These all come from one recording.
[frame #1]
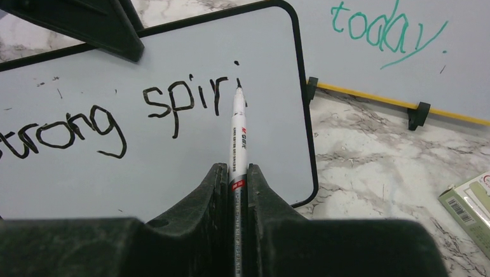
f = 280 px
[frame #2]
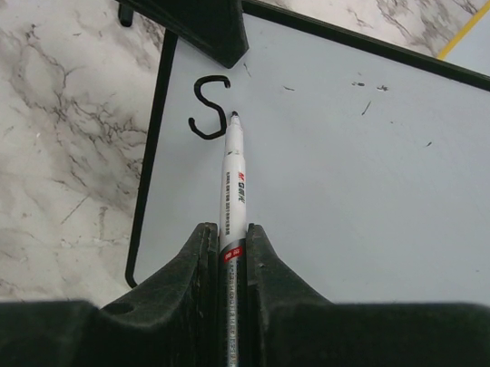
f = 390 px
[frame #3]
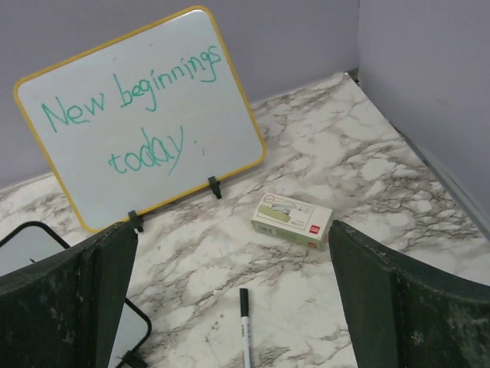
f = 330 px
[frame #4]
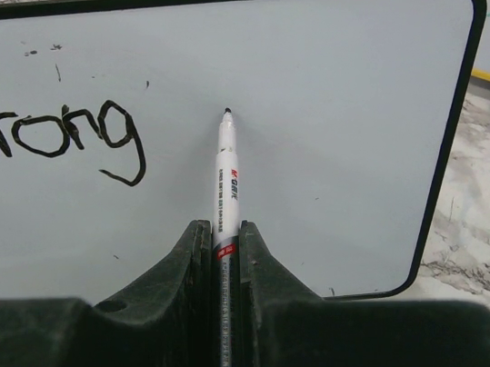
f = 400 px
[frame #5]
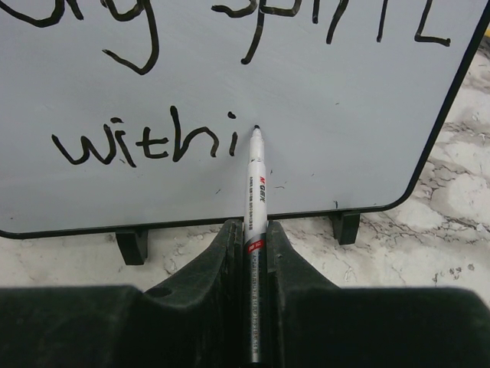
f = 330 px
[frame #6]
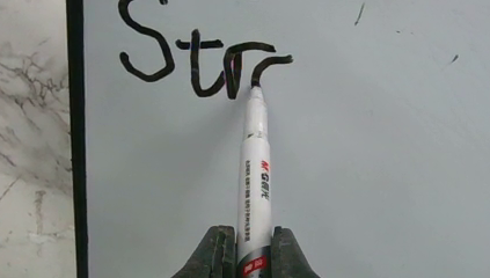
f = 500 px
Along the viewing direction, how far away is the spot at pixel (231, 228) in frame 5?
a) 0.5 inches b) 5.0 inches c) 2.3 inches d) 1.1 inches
b
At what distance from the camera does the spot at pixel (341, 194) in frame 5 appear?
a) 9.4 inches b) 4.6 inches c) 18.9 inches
a
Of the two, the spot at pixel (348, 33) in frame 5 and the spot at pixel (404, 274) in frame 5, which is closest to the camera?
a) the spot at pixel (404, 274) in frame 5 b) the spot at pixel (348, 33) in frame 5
b
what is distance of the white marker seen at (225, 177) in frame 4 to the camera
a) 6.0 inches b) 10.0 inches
a
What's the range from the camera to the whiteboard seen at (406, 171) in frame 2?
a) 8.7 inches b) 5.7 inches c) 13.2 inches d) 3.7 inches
a
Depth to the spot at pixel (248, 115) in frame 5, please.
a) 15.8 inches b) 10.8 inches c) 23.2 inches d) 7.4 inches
d
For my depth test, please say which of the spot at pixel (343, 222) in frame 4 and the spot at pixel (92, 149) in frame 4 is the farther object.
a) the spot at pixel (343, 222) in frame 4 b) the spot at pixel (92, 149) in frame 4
a
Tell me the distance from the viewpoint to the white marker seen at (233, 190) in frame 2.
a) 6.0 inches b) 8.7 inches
a
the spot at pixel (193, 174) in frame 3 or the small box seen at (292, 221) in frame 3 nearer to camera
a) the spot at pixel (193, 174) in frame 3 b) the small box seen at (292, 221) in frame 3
b
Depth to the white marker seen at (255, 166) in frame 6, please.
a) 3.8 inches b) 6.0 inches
b
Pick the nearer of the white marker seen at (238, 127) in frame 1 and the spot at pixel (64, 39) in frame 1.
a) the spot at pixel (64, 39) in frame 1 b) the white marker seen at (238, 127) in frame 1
b
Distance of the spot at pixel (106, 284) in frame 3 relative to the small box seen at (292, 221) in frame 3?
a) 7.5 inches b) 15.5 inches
b
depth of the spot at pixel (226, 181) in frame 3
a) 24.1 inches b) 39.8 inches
a
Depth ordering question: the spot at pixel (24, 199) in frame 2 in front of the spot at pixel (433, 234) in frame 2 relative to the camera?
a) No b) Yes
a
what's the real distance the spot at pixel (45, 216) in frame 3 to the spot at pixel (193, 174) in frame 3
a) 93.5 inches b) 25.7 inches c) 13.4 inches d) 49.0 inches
c
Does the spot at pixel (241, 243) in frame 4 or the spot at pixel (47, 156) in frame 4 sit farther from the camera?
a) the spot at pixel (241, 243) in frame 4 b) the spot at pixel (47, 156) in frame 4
b
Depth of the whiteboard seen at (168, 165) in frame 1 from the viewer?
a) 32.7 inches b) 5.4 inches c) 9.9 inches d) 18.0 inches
c
